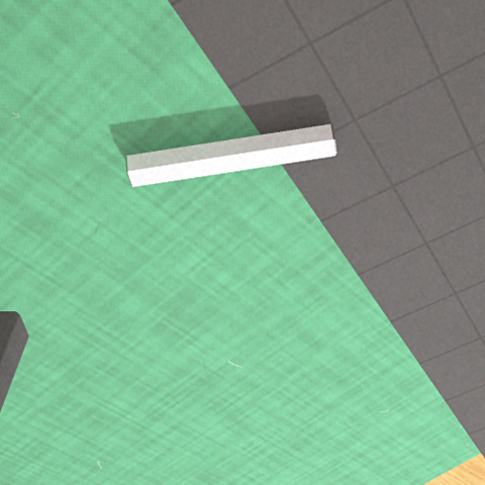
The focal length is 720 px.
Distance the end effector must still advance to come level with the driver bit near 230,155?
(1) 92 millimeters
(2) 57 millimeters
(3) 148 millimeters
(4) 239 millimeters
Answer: 2
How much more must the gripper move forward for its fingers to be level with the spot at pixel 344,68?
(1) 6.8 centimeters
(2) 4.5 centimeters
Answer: 1
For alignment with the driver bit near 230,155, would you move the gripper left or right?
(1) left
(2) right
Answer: 1
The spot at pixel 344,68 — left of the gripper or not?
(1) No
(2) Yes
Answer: 1
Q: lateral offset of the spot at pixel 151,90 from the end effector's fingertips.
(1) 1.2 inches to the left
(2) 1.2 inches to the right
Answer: 1
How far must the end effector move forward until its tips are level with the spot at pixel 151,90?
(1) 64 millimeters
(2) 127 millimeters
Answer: 1
